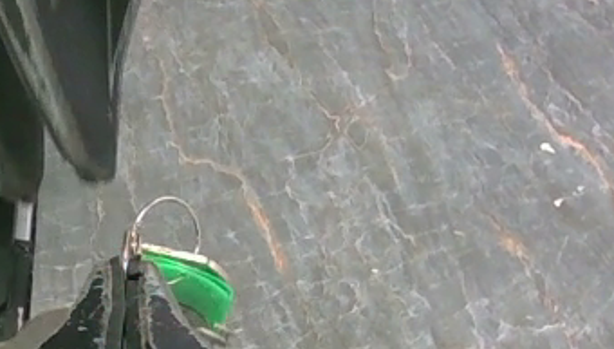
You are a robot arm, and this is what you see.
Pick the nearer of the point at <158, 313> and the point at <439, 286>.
The point at <158, 313> is closer.
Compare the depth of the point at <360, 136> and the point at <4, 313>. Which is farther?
the point at <360, 136>
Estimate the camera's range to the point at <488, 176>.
The depth is 61.5 cm.
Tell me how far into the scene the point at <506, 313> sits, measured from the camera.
The camera is 55.9 cm from the point at <506, 313>.
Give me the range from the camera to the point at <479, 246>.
Roughly 58.1 cm from the viewpoint.
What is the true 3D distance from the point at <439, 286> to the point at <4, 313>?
Roughly 29.0 cm in a straight line.
